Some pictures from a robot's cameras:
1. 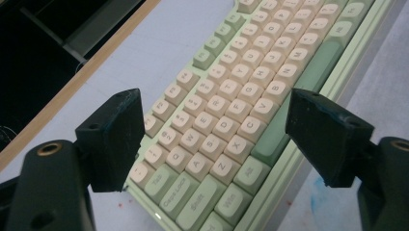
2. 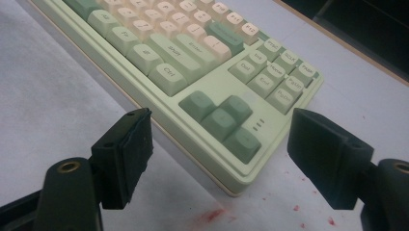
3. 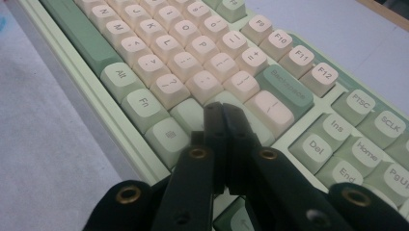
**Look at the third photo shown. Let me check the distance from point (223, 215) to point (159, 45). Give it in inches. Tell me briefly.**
Around 4.1 inches, point to point.

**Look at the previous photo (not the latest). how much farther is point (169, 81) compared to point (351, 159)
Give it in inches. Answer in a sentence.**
Point (169, 81) sits 2.8 inches further back.

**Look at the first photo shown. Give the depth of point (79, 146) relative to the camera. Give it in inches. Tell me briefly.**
Around 2.9 inches.

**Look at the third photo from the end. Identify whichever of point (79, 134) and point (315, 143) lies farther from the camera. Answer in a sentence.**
It's point (315, 143).

